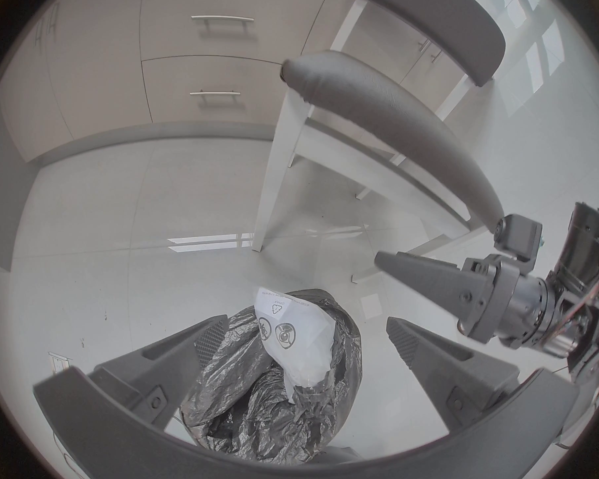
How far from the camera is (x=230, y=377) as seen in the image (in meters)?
0.147

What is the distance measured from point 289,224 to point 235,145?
39.4 centimetres

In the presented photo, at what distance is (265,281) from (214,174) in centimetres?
39.3

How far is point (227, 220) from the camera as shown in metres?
0.482

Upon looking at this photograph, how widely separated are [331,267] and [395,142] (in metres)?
0.451

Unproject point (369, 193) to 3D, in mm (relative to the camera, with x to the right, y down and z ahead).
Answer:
(333, -221, 753)

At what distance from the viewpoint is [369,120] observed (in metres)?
0.111

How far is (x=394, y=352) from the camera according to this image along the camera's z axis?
495 millimetres

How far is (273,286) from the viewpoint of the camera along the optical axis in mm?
457

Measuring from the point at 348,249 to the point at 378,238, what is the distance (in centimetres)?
17.2

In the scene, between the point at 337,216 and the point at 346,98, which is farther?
the point at 337,216

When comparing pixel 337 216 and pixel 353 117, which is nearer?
pixel 353 117

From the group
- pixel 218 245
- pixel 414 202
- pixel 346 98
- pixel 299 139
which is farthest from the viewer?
pixel 218 245

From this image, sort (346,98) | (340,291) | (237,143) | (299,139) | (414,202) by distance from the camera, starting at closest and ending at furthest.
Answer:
(346,98)
(299,139)
(414,202)
(340,291)
(237,143)

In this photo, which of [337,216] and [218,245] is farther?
[337,216]

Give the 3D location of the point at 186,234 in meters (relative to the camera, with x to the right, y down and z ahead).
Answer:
(-0.316, -0.013, 0.426)

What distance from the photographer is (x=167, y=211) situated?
1.398 feet

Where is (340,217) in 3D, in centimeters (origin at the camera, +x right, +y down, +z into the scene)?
(15.5, -8.3, 62.9)

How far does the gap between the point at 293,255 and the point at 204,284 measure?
261 mm

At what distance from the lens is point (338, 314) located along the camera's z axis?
234mm

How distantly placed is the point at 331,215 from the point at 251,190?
0.298 m

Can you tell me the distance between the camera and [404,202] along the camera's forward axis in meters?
0.204

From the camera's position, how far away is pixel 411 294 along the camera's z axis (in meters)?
0.616
